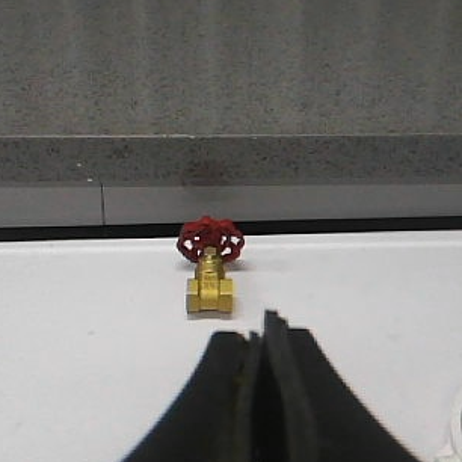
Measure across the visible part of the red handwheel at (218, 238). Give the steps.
Real size ≈ 5.0 cm
Endpoints: (178, 240), (243, 237)
Size in the image = √((243 − 178)² + (240 − 237)²) = 65 px
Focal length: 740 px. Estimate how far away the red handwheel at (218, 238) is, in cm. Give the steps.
Distance = focal length × real size ÷ size in the image = 740 × 5.0 ÷ 65 = 56.9 cm
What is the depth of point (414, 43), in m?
0.76
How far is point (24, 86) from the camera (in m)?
0.63
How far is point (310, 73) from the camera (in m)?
0.68
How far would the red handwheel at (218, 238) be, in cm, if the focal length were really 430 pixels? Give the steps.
Distance = focal length × real size ÷ size in the image = 430 × 5.0 ÷ 65 = 33.1 cm
